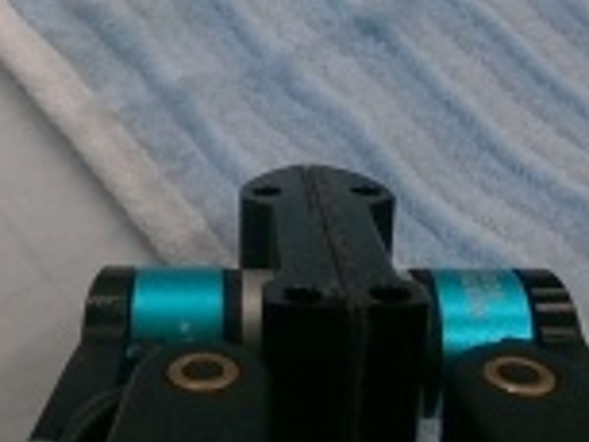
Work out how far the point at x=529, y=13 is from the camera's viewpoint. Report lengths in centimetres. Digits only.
14.8
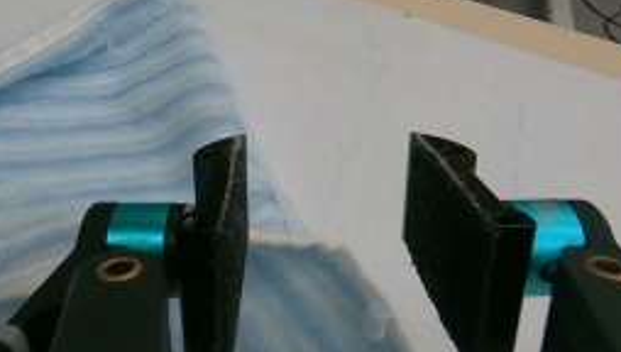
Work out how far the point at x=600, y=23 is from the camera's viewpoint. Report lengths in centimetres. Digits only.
161.3
